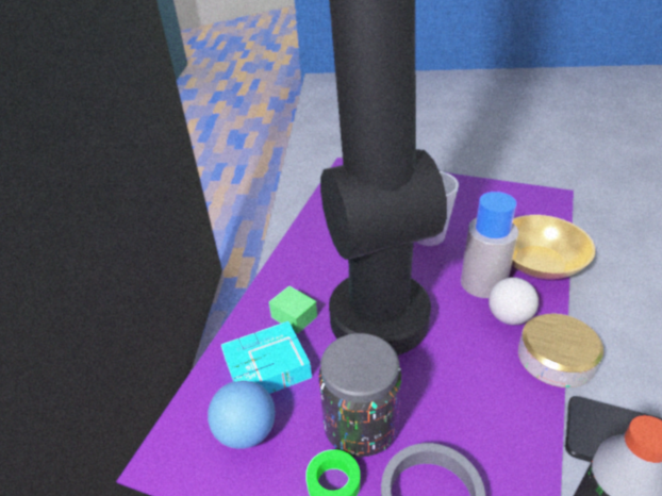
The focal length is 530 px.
(1) Please give distance of the block at (x=293, y=309) from the ball at (x=513, y=301).
Solution: Roughly 261mm.
(2) How far away does point (x=407, y=39) sit from the point where this was shot?
Solution: Close to 448mm.
(3) For this image, determine the depth of point (x=356, y=389).
Solution: That's 464mm.
(4) If you stretched a string from point (x=159, y=357) straight to point (x=323, y=49), how long would it be?
Solution: Around 817mm.
